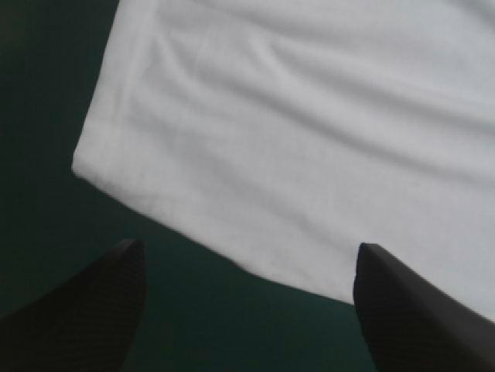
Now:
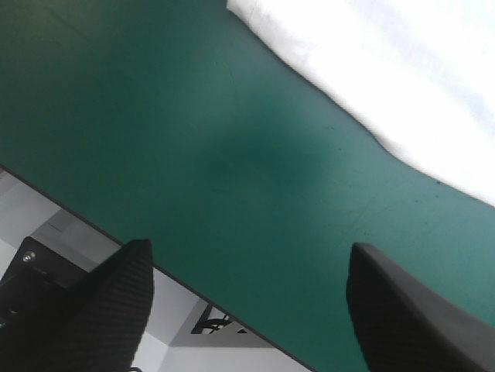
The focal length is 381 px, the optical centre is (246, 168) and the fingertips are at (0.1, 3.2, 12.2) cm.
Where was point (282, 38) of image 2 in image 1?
[127, 196]
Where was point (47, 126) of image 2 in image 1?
out of view
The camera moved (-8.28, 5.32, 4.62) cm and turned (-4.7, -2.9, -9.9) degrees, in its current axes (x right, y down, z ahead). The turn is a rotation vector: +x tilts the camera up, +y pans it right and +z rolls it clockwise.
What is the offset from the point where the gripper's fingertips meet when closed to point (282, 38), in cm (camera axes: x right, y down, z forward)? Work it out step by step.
Same point in image 1: (127, 196)
Lens distortion: small
Corrected for the turn = (127, 196) rotated by (4.7, 2.9, 9.9) degrees = (148, 146)
Disparity in x = 148 - 282 = -134 px
Pixels from centre = 148 - 246 = -98 px
Depth = (focal length · move right - pixels from centre · move ahead) / disparity = (381 · (-8.28) - (-98) · 4.62) / (-134) = (-3154.68 - (-452.76)) / (-134) = -2701.92 / (-134) = 20.2 cm
Right of the camera = (x - centre x) · depth / focal length = (282 - 246) · 20.2 / 381 = 1.9 cm
Down from the camera = (y - centre y) · depth / focal length = (38 - 168) · 20.2 / 381 = -6.9 cm
From the fingertips = (right, down, depth) - fingertips = (1.9, -6.9, 20.2) - (0.1, 3.2, 12.2) = (1.8, -10.1, 8.0) cm
Would closing now pinch that exact spot? no
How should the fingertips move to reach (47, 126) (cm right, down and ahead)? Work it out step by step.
Same point in image 1: out of view, so can't triangulate
Estimated depth ≈ 22.5 cm
Right of the camera ≈ -11.6 cm
Down from the camera ≈ -2.4 cm
From the fingertips = (right, down, depth) - fingertips = (-11.6, -2.4, 22.5) - (0.1, 3.2, 12.2) = (-11.7, -5.6, 10.3) cm
Would closing now pinch that exact spot? no
